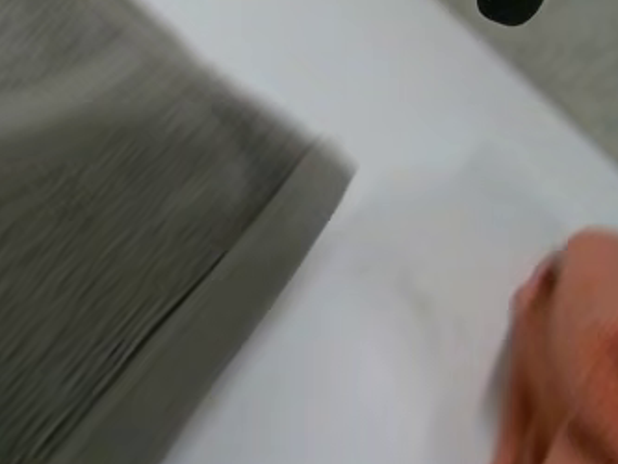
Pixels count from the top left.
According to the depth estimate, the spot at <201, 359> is 218 millimetres from the camera.
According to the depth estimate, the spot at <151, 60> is 293 millimetres from the camera.
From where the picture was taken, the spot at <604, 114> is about 634 millimetres away.
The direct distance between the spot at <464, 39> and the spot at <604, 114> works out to 132 millimetres.
